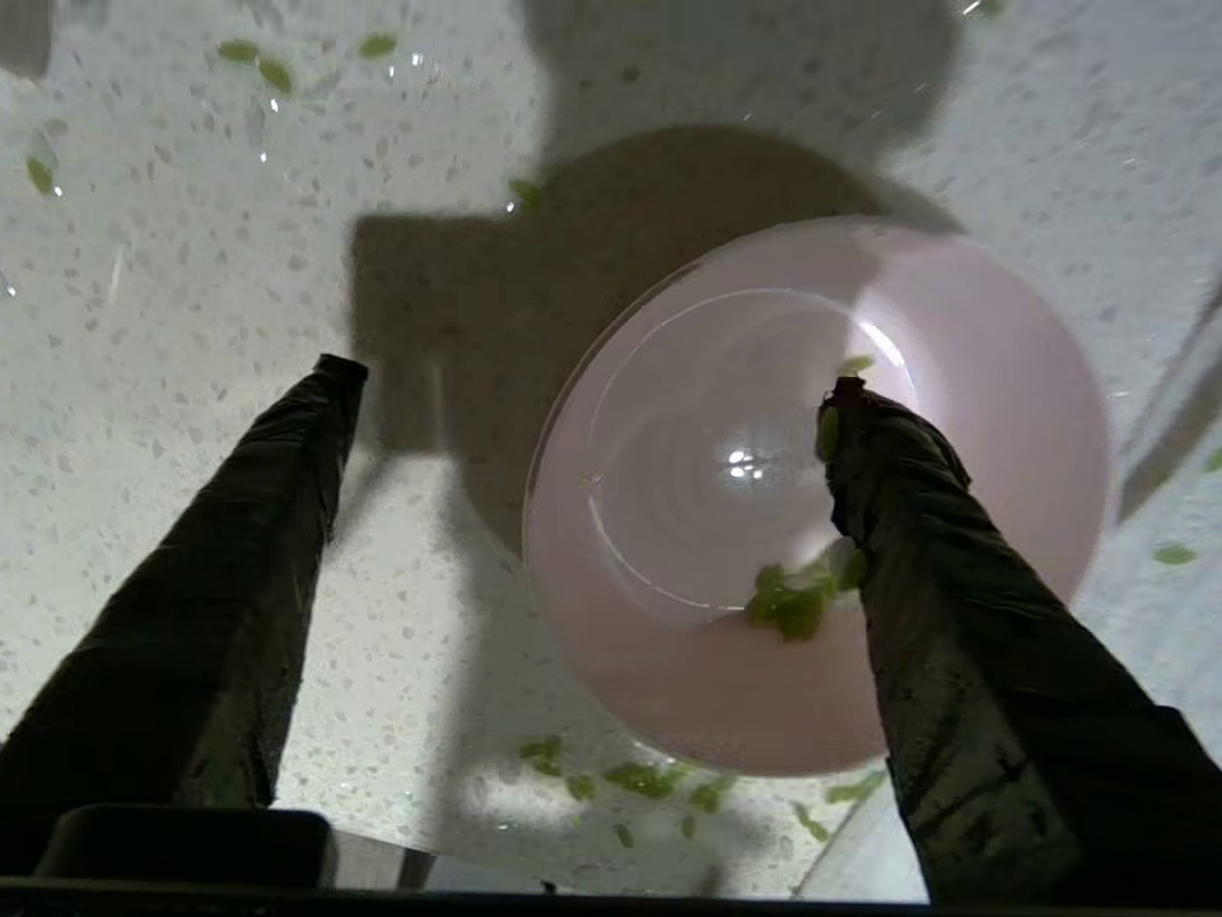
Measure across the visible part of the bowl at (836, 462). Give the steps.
Physical span ≈ 12.5 cm
Edge pixels: (576, 675), (1039, 297)
Apparent span = sqrt((1039 - 576)^2 + (675 - 297)^2) = 598 px
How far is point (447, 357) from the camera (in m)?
0.204
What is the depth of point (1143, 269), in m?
0.207
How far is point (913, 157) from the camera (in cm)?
19.6
